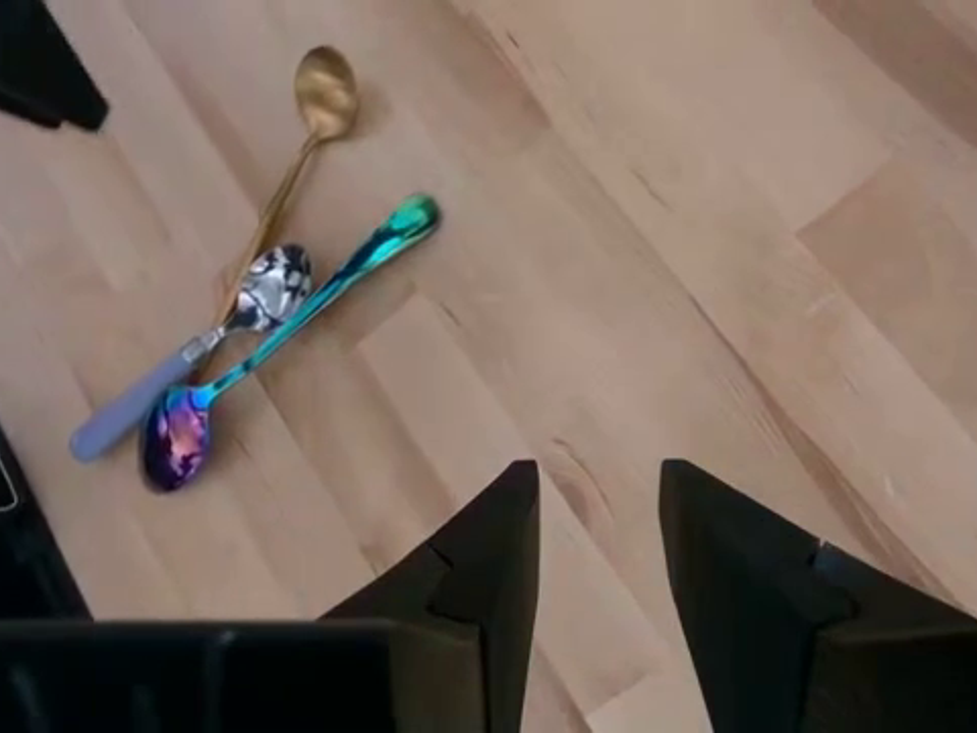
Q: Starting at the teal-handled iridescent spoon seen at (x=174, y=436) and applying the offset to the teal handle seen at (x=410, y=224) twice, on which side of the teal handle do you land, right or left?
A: right
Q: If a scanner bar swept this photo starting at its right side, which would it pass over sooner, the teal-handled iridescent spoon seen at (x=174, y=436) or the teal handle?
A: the teal handle
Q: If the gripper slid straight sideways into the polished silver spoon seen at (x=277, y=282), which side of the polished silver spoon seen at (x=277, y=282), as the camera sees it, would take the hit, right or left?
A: right
